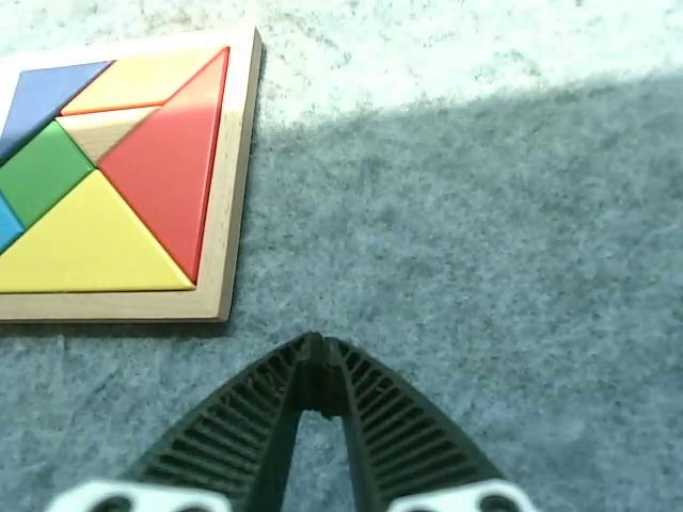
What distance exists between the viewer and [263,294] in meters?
0.166

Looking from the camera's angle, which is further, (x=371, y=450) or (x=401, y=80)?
(x=401, y=80)

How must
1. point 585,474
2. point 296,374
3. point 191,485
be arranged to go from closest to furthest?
point 191,485 < point 296,374 < point 585,474

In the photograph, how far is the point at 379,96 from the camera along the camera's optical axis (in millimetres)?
182

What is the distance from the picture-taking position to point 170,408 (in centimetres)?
16.0

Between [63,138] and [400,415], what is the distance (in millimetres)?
178

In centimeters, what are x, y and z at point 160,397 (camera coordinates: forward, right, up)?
(16.2, -6.5, -4.7)

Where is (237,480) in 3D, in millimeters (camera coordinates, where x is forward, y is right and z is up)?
(80, -19, -37)

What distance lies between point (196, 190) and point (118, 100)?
5.8 cm

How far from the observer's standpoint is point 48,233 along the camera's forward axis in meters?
0.180

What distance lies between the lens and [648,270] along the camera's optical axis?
14.4cm

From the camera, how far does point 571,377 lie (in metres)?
0.139

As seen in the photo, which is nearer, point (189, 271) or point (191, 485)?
point (191, 485)

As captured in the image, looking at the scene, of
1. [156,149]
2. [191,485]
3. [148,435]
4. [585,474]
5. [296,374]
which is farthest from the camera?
[156,149]

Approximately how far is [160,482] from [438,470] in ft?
0.151

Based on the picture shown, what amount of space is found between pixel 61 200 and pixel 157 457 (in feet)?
0.455

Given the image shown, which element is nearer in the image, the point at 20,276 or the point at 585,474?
the point at 585,474

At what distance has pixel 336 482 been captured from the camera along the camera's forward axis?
143 millimetres

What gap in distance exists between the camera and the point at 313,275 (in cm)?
16.4

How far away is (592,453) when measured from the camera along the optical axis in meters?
0.132

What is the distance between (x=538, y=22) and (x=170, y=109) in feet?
0.467

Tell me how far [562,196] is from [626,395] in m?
0.062

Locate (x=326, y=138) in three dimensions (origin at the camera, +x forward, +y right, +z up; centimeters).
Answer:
(18.1, -1.1, 4.5)
